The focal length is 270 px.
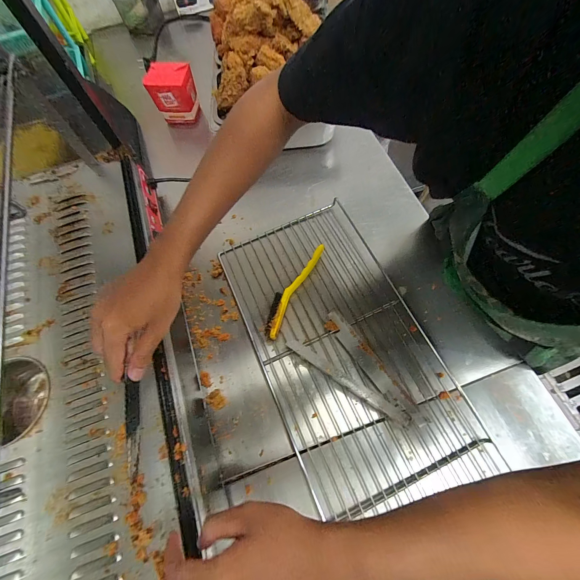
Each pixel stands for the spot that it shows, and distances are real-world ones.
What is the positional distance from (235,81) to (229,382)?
62.5cm

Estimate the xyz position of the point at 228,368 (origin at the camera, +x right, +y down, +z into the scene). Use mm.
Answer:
(-117, 150, 521)

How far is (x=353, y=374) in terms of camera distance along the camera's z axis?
496 mm

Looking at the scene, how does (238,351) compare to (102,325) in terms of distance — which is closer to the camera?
(102,325)

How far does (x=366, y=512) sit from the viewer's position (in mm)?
416

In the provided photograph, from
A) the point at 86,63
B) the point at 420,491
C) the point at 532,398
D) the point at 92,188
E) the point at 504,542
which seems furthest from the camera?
the point at 86,63

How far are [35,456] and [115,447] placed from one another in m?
0.109

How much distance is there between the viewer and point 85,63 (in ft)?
2.751

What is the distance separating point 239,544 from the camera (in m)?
0.229

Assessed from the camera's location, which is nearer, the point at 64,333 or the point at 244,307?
the point at 64,333

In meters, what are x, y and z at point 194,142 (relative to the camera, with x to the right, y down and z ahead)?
(-0.276, -0.427, 0.788)

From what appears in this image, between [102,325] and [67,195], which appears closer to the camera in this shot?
[102,325]

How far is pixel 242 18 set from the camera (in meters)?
0.602

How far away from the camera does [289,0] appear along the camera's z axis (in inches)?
22.28

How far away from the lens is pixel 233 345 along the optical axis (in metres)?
0.535

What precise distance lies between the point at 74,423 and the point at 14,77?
50.1cm

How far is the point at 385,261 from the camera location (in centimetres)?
58.9

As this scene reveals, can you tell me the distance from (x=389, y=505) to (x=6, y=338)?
2.110 ft

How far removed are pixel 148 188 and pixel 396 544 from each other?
27.22 inches

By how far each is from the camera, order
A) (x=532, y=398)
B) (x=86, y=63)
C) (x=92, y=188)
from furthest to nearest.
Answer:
(x=86, y=63), (x=92, y=188), (x=532, y=398)

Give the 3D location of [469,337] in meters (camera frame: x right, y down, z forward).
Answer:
(0.348, 0.093, 0.528)

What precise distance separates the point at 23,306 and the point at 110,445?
27.9cm

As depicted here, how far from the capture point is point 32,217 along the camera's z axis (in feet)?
1.677
